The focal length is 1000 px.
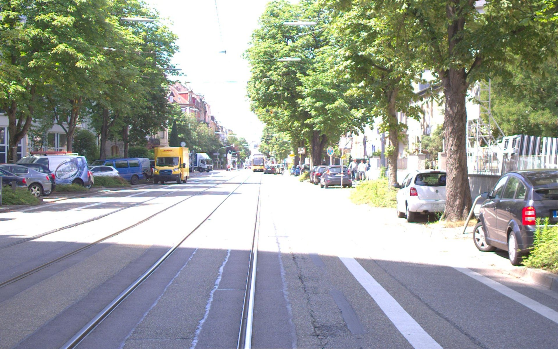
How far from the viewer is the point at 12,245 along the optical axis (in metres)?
18.6

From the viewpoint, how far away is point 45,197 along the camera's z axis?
38319 mm

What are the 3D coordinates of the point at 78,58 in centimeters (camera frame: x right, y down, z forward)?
(-875, -493, 4393)

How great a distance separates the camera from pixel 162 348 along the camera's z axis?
838cm

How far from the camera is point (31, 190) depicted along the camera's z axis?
37995mm

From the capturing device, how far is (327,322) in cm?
985

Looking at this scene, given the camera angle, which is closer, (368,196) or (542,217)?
(542,217)

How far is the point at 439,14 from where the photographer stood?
86.9 feet

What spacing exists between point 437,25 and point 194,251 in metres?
9.64

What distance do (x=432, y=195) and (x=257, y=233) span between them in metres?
7.61

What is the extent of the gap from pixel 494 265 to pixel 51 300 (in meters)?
8.61

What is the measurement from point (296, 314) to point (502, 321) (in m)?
2.15

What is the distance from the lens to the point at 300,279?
1357 centimetres

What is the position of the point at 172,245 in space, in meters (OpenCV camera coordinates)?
(-1.98, 1.39, 18.85)

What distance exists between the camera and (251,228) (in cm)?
2404

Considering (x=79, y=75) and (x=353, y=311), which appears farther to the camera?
(x=79, y=75)

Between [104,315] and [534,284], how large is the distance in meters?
6.82

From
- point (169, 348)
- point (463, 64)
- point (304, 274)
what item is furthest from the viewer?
point (463, 64)

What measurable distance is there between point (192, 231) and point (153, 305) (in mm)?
11705

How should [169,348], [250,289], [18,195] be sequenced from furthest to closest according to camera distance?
[18,195]
[250,289]
[169,348]

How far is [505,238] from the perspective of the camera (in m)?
16.9

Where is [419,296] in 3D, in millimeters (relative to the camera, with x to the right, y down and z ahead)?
(1751, 1534, 12266)

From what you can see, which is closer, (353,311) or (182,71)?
(353,311)
